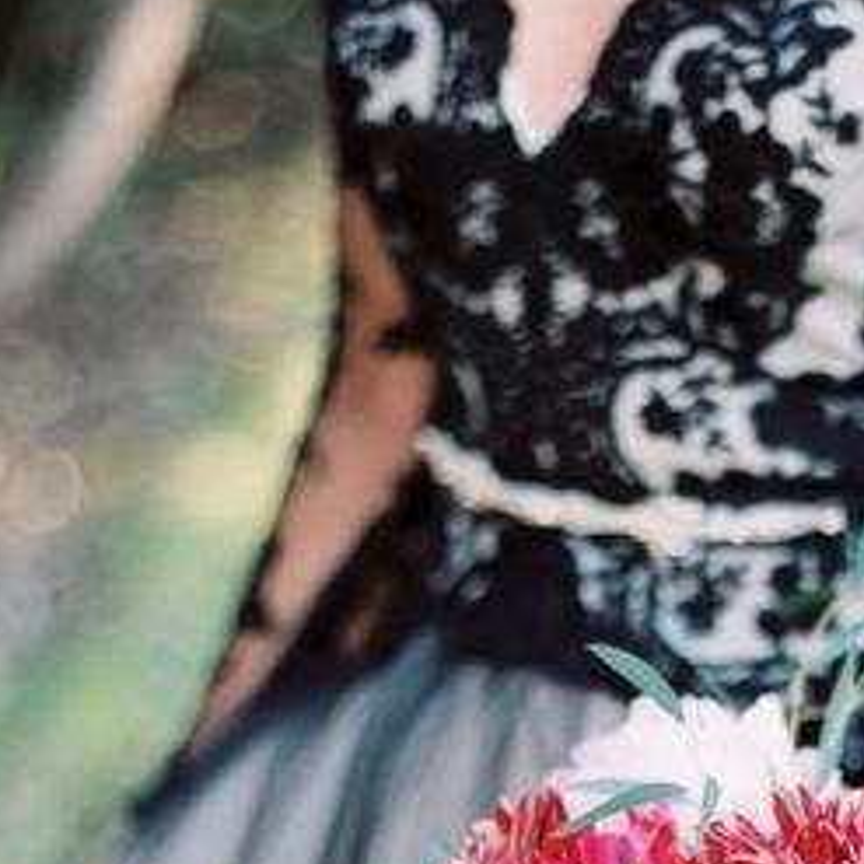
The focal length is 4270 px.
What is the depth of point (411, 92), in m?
1.96
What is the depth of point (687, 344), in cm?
190.6
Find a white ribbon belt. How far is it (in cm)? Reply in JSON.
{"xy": [624, 515], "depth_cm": 193.7}
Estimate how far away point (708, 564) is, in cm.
192.3
